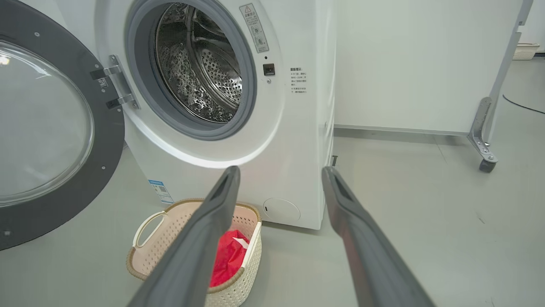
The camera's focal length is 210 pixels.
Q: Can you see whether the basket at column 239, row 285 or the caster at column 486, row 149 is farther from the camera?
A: the caster
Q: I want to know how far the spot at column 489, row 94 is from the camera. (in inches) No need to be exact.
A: approx. 28 inches
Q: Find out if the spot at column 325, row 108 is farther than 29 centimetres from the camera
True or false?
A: true
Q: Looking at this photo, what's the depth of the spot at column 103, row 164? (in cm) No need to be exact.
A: approx. 47 centimetres
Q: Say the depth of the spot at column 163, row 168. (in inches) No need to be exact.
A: approx. 24 inches
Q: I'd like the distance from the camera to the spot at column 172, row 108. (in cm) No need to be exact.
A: approx. 54 centimetres
